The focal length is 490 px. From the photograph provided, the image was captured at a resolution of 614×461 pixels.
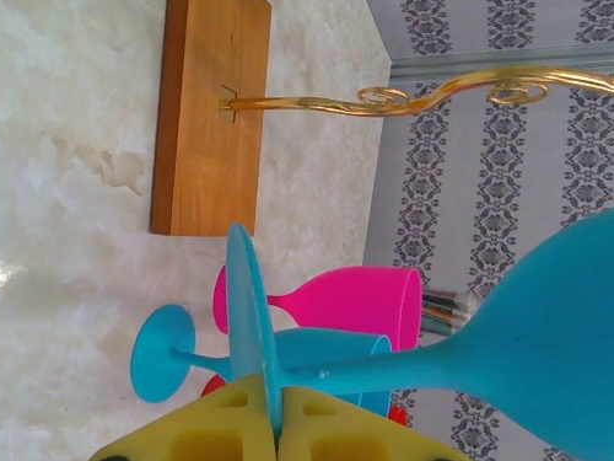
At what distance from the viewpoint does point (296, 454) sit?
0.212 feet

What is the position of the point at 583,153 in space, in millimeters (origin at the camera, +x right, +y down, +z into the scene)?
(462, -130, 833)

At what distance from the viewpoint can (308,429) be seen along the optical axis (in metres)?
0.07

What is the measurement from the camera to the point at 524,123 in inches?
34.66

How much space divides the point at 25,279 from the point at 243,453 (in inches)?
9.21

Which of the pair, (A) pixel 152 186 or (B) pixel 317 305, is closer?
(A) pixel 152 186

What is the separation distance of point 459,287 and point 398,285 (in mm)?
528

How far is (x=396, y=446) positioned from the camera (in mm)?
68

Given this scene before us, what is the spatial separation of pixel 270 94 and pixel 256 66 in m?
0.07

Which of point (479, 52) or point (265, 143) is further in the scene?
point (479, 52)

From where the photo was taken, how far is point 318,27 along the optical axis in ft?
1.94

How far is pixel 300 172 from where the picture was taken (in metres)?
0.58

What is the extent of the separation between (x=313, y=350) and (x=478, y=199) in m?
0.67

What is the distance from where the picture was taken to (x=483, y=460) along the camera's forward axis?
0.78 meters

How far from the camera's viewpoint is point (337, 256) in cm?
72.4

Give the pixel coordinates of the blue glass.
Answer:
[591,349]

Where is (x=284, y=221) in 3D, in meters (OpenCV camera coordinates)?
(-0.026, -0.010, 0.548)

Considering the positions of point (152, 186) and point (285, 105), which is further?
point (285, 105)
